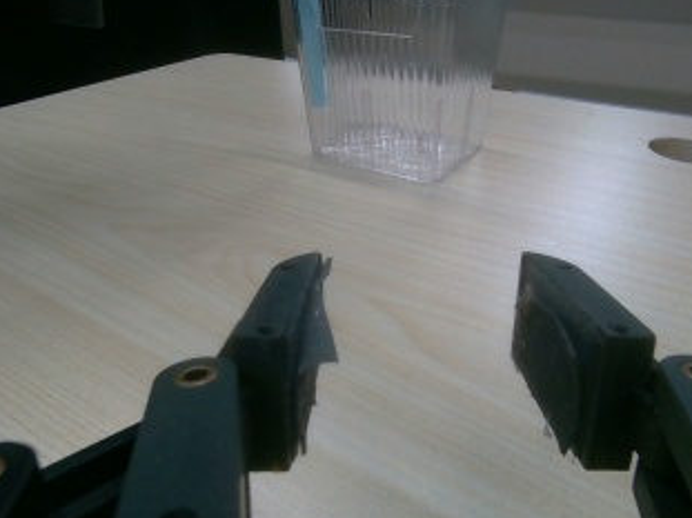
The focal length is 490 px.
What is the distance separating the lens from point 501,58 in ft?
5.107

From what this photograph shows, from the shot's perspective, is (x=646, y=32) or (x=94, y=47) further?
(x=646, y=32)

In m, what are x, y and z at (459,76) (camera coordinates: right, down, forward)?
(0.064, -0.103, 0.268)

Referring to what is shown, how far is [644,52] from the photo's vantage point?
130.4cm

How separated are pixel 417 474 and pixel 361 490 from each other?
0.67 inches

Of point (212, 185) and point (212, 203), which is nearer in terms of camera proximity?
point (212, 203)

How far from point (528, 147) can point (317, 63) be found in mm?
158

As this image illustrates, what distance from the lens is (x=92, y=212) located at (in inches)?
11.32

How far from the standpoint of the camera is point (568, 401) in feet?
0.246

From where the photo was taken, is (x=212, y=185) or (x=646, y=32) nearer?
(x=212, y=185)

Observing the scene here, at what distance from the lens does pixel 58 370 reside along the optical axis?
186 mm

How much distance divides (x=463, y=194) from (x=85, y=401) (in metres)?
0.214

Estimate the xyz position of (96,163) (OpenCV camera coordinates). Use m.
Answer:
(-0.172, -0.066, 0.346)

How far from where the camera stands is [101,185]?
31.7 cm

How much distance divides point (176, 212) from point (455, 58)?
0.579ft

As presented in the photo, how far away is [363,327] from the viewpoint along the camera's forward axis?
19.5cm

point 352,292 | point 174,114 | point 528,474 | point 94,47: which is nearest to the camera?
point 528,474

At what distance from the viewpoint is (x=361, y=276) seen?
0.730 feet

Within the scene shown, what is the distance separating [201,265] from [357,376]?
0.105m

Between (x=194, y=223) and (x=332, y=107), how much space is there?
4.41 inches

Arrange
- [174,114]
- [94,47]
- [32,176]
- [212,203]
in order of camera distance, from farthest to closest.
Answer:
[94,47] > [174,114] > [32,176] > [212,203]

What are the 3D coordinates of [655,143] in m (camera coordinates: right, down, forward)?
(0.225, -0.084, 0.335)

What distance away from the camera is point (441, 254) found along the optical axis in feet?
0.765
